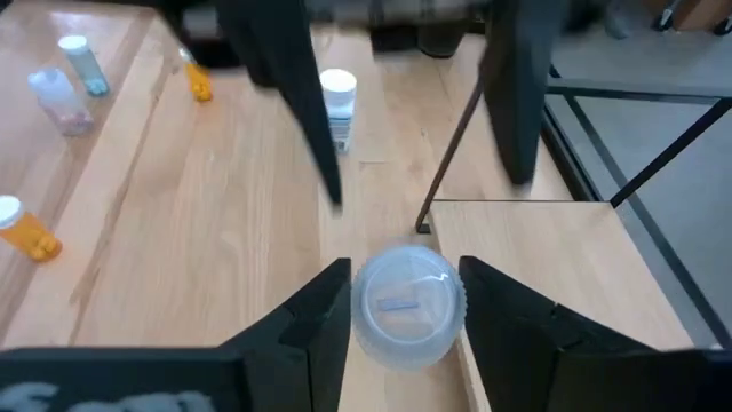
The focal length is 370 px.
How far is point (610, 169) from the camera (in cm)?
178.0
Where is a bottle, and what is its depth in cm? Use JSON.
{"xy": [24, 232], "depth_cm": 28.1}
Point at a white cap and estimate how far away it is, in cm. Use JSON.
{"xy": [12, 206], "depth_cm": 26.8}
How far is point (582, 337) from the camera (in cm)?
6.1
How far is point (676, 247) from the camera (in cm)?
154.5
